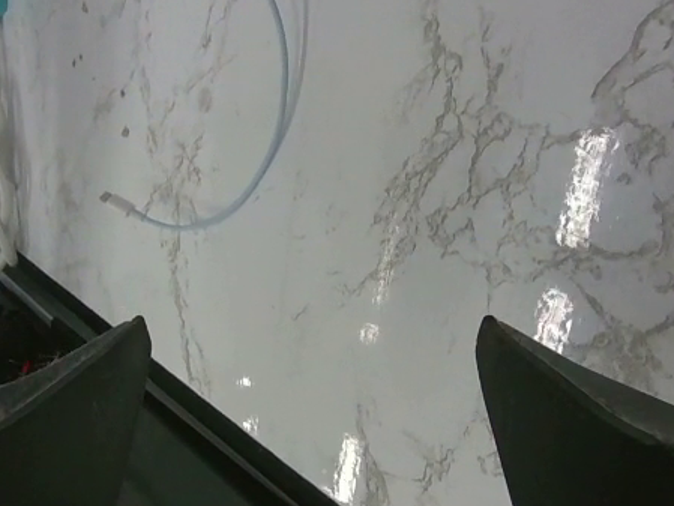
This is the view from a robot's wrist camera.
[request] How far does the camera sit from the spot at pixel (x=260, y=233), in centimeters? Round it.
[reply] It's about 29 cm away.
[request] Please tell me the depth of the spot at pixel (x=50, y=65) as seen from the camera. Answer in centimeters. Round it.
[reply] Maybe 46 cm.
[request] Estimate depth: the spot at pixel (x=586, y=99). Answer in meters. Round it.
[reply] 0.18 m from the camera.
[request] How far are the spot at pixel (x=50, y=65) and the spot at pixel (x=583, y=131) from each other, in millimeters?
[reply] It's about 425 mm.
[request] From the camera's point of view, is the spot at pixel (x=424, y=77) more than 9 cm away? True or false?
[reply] True.
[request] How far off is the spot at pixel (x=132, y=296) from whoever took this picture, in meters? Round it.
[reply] It's 0.39 m away.
